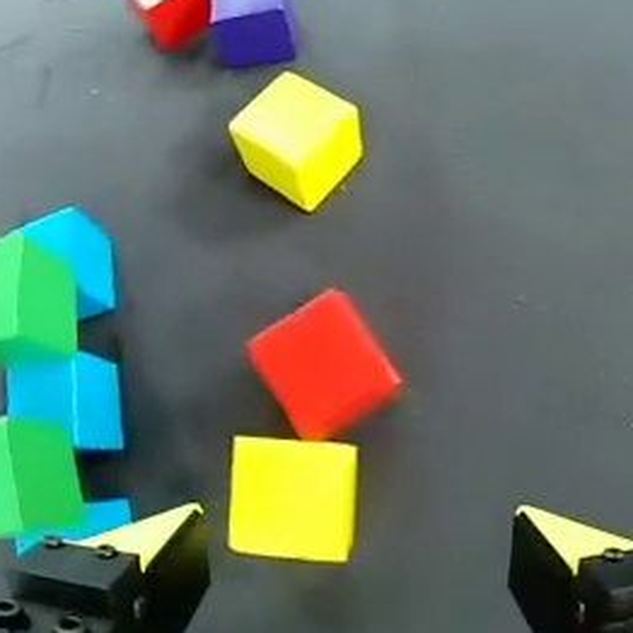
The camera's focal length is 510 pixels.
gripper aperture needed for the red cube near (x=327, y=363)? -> ~1.2 inches
